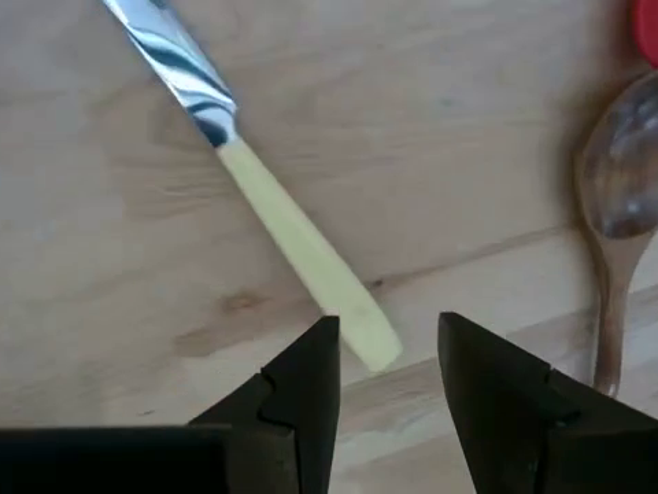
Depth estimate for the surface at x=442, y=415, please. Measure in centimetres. 21.6 cm.
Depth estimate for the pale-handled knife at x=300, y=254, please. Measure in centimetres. 16.8 cm.
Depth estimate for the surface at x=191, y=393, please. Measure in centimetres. 18.8 cm.
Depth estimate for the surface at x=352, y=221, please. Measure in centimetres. 17.6 cm.
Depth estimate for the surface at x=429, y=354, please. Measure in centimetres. 20.4 cm.
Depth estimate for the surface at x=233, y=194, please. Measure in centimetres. 16.5 cm.
